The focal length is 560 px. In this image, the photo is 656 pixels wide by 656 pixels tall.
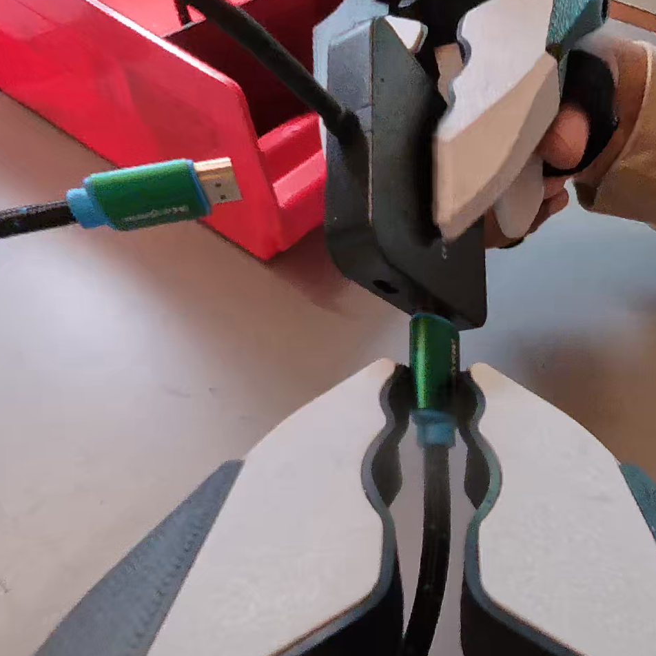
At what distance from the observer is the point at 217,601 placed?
7.0cm

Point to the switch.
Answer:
(402, 205)

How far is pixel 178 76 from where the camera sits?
9.65 inches

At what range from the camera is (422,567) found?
137 mm

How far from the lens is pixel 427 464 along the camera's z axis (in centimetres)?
13.9

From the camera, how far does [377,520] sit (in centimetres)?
7.9

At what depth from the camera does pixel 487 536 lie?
0.241ft

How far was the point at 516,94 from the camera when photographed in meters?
0.14

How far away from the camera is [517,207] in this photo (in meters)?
0.17
